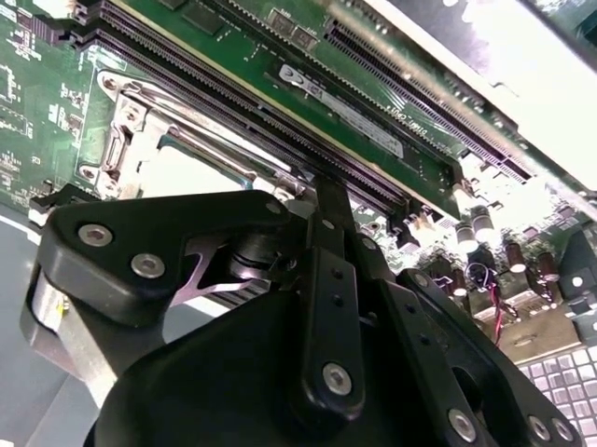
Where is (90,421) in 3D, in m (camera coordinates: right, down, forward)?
(-0.103, 0.100, 0.182)

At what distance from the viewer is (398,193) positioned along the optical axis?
15.2 cm

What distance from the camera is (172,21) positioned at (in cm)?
9.6

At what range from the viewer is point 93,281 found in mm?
70

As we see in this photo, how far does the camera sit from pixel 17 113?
0.537 feet

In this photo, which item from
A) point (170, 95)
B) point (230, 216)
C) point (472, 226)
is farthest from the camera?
point (472, 226)

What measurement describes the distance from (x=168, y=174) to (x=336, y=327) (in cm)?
11.8

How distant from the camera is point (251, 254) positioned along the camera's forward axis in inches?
4.46

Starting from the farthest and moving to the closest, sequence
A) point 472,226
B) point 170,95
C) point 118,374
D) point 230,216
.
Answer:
point 472,226, point 170,95, point 230,216, point 118,374

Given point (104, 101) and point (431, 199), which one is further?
point (104, 101)

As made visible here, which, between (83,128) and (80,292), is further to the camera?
(83,128)

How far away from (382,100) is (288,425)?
0.358 ft

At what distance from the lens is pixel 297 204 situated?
0.452 feet

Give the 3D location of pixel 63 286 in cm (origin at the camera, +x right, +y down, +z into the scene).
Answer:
(-4.6, 1.3, 7.3)

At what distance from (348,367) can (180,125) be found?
0.118 meters

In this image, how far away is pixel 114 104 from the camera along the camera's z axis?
0.495ft

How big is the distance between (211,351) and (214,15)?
96 millimetres

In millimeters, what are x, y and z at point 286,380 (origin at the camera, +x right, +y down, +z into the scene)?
(-2, 29, 67)

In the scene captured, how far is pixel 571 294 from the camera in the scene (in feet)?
0.532

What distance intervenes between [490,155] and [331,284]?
8.0 centimetres

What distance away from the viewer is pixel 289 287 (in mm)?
98

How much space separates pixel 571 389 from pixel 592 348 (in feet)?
0.062

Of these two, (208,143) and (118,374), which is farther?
(208,143)
